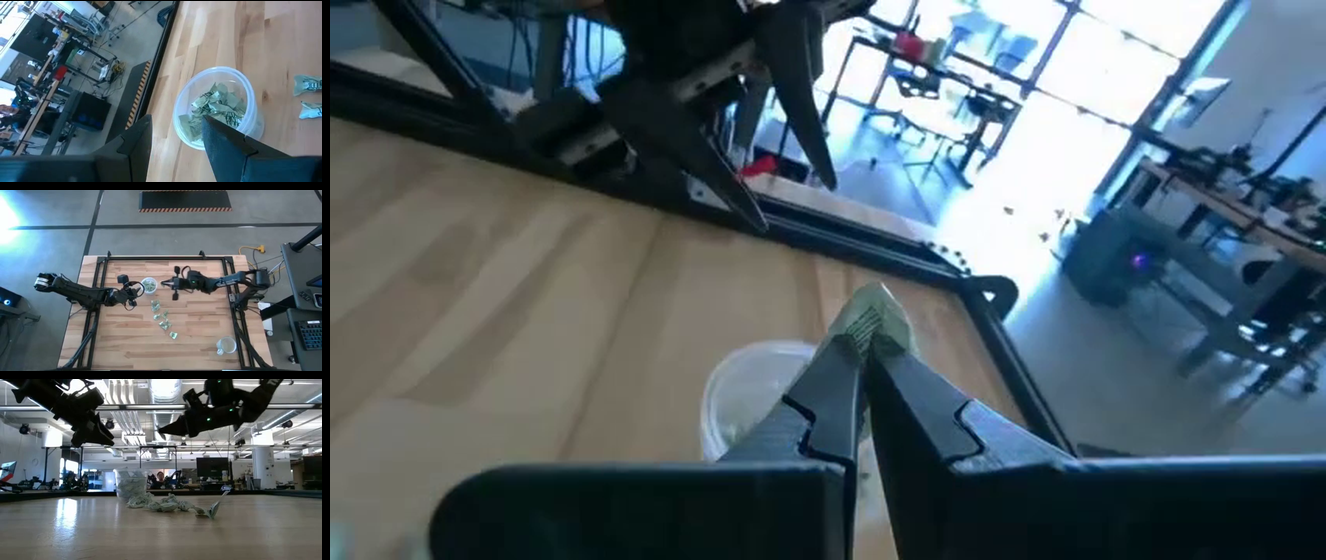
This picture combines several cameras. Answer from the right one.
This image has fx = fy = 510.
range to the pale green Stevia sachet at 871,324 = 0.10 metres
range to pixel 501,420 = 0.27 metres
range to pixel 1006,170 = 4.34 metres
